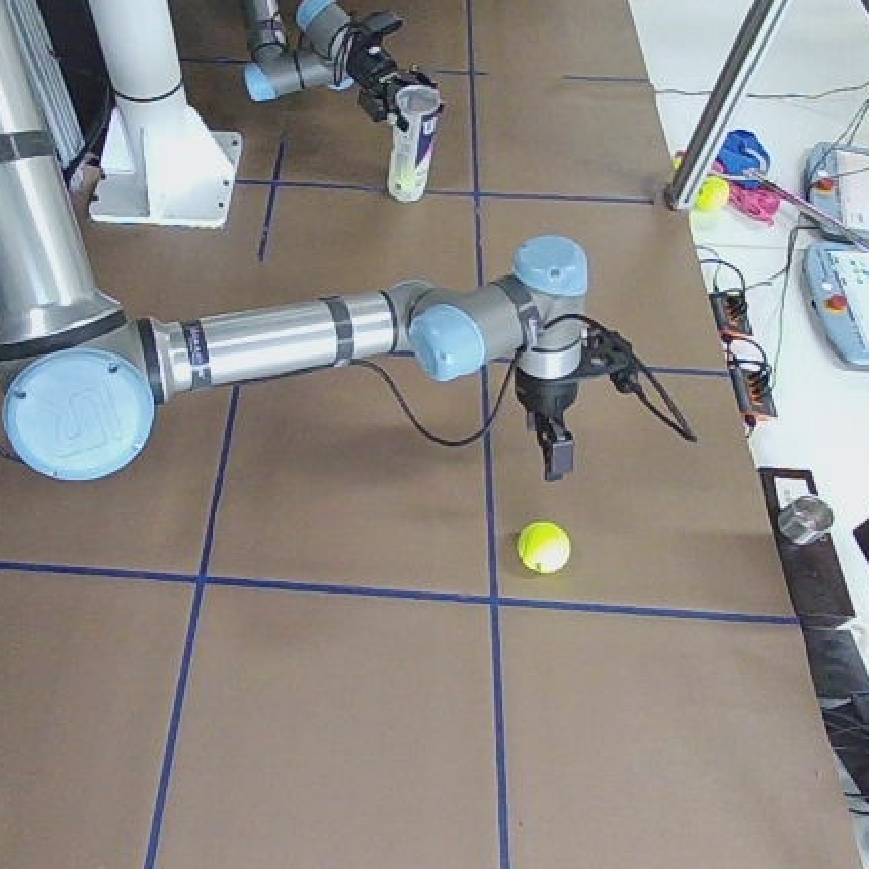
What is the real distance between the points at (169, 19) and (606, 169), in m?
0.88
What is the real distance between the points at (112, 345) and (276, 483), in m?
0.53
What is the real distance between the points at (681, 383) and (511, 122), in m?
0.69
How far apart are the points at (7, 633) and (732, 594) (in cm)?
96.6
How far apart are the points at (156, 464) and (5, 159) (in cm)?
62.7
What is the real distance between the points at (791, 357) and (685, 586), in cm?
58.5
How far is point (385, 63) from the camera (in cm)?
131.2
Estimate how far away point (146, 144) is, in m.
1.34
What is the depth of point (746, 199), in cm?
157.3
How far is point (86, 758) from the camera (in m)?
0.90
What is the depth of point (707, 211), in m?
1.58
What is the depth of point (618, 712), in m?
0.93
